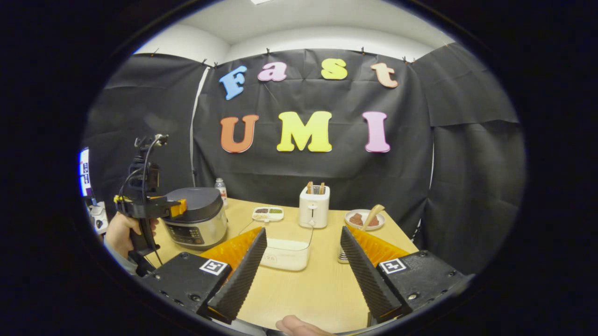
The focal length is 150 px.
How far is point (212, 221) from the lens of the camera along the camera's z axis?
37.1cm

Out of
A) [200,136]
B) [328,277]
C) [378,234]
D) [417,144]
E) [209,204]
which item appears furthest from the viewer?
[200,136]

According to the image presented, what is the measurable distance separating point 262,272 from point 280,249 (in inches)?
4.12

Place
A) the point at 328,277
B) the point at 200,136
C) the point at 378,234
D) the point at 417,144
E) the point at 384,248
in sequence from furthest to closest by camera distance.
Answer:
1. the point at 200,136
2. the point at 417,144
3. the point at 378,234
4. the point at 328,277
5. the point at 384,248

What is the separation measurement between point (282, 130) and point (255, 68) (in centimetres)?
71.3

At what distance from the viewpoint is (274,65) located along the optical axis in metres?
0.92

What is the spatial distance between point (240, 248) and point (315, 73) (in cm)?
122.7

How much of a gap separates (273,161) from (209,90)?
0.92 metres

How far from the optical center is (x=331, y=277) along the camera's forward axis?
1.022 feet

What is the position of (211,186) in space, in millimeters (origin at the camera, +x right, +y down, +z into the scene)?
(-700, 139, 1015)

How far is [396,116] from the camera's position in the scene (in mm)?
810

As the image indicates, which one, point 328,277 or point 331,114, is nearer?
point 328,277

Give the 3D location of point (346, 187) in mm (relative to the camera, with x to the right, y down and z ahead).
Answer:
(293, 117, 916)

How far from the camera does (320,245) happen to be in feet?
1.59

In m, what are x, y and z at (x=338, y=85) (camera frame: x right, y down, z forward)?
(0.280, -0.714, 0.892)

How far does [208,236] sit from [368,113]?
3.654 ft

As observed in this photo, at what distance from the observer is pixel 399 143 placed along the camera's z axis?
82.7cm

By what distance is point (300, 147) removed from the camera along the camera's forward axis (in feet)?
3.15

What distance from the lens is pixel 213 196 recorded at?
1.465 feet

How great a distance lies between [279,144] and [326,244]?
0.74 metres

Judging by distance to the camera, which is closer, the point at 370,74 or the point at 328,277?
the point at 328,277

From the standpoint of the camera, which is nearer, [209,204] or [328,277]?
[328,277]

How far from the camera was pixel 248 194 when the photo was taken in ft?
3.33
